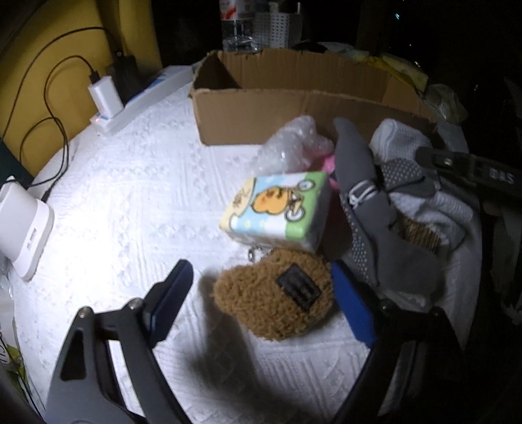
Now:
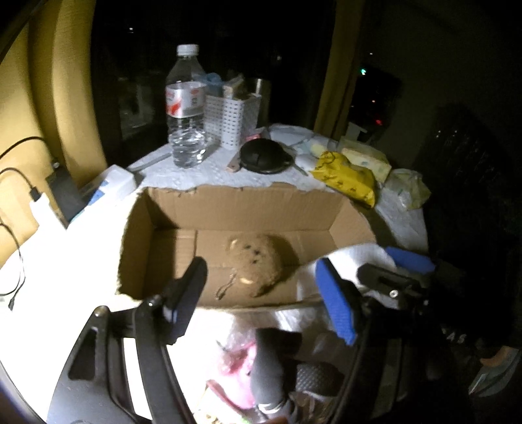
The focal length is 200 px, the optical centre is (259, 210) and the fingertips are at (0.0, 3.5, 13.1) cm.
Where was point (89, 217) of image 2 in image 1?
[148, 99]
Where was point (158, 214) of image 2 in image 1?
[224, 75]
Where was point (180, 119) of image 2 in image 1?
[235, 22]
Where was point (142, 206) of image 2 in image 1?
[211, 66]
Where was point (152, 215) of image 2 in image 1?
[219, 76]
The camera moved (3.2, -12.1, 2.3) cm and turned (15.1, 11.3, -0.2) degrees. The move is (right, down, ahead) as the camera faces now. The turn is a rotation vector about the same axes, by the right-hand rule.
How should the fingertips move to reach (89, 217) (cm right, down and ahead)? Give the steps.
Same point in image 1: (148, 99)
Lens distortion: too large to triangulate
Depth ~ 21.2 cm
Right of the camera ~ -24.5 cm
Down from the camera ~ 1.0 cm
Offset = (right, down, depth) - fingertips = (-24.5, 1.0, 21.2) - (0.0, 3.5, 13.1) = (-24.5, -2.5, 8.1) cm
Would the fingertips close on that exact spot? no
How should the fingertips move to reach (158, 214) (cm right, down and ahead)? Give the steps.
Same point in image 1: (224, 75)
Lens distortion: too large to triangulate
Depth ~ 22.4 cm
Right of the camera ~ -12.5 cm
Down from the camera ~ 0.5 cm
Offset = (right, down, depth) - fingertips = (-12.5, 0.5, 22.4) - (0.0, 3.5, 13.1) = (-12.5, -3.0, 9.3) cm
Would the fingertips close on that exact spot? no
